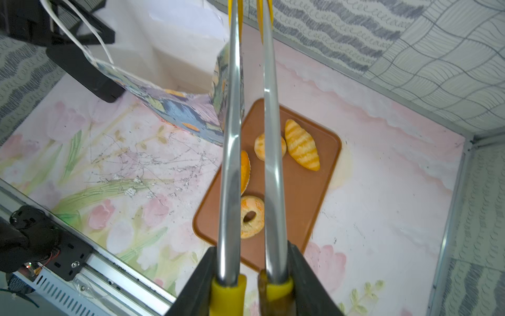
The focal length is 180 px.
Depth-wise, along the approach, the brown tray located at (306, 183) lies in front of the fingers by 13 inches.
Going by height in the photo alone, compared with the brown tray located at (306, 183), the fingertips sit lower.
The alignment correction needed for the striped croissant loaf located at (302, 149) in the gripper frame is 5 inches right and 4 inches down.
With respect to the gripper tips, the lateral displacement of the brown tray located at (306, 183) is 6 inches right.
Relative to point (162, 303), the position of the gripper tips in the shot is higher.
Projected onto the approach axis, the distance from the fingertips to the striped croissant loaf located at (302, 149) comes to 13 inches.
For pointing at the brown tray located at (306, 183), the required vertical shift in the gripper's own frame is down.
